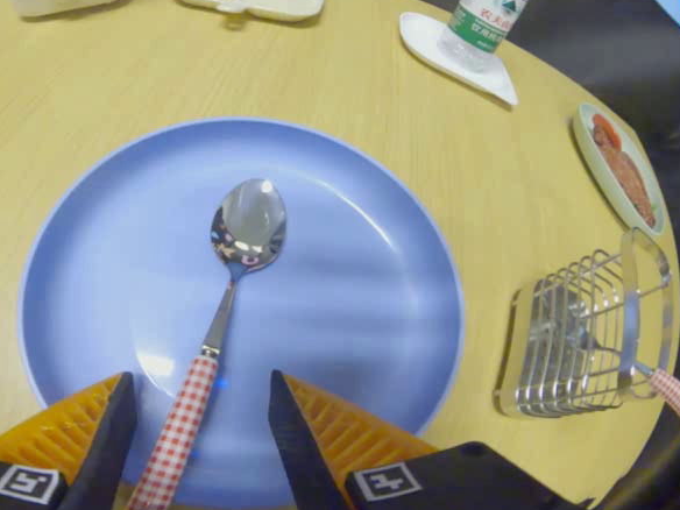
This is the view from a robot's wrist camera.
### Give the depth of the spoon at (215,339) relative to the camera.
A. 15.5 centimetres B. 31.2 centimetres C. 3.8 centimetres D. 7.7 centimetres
A

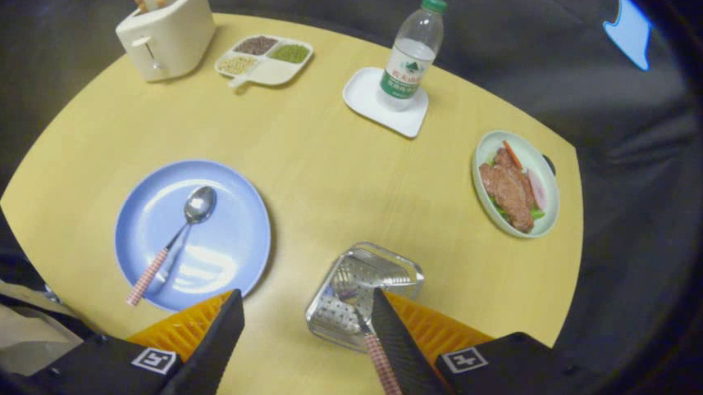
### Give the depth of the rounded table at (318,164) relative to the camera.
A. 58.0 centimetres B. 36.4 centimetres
B

